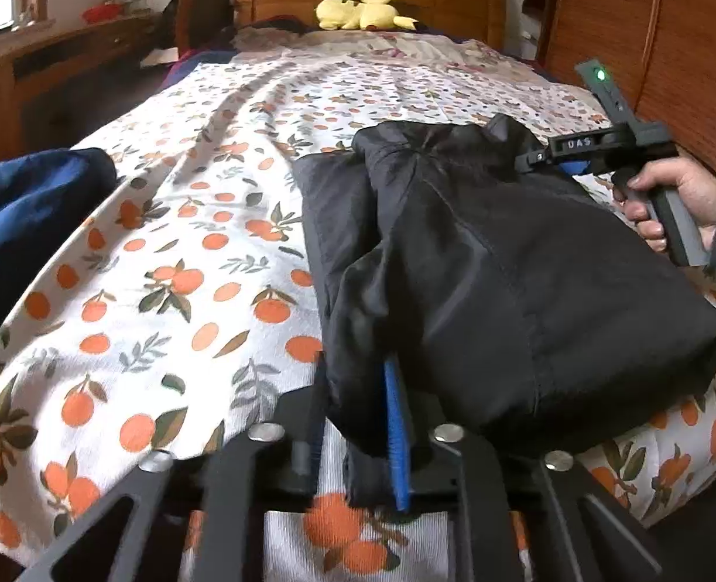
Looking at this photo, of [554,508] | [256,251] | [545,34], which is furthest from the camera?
[545,34]

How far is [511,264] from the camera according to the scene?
15.0 cm

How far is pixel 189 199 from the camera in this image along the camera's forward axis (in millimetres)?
320

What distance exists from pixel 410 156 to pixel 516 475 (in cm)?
21.8

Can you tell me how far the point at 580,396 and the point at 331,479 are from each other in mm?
107

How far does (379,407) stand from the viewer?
113mm

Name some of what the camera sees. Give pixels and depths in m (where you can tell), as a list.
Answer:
- wooden wardrobe (709, 26)
- orange-print bed sheet (182, 290): 0.225 m
- yellow plush toy (361, 16): 1.348 m
- folded black garment (504, 278): 0.144 m

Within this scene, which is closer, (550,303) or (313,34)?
(550,303)

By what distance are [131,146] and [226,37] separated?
118.4 centimetres

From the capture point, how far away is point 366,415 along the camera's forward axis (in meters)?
0.114

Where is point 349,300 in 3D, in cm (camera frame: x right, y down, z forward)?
(-0.3, 0.3, 13.5)

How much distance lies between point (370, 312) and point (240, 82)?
0.865 m

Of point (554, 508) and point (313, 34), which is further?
point (313, 34)

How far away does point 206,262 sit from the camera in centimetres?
24.8

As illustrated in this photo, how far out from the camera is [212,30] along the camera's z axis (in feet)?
3.645

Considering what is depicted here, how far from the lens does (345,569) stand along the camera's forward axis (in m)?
0.122

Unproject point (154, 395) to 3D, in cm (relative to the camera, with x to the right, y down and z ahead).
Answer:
(-10.5, 5.6, 16.1)

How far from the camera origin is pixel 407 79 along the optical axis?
839 mm
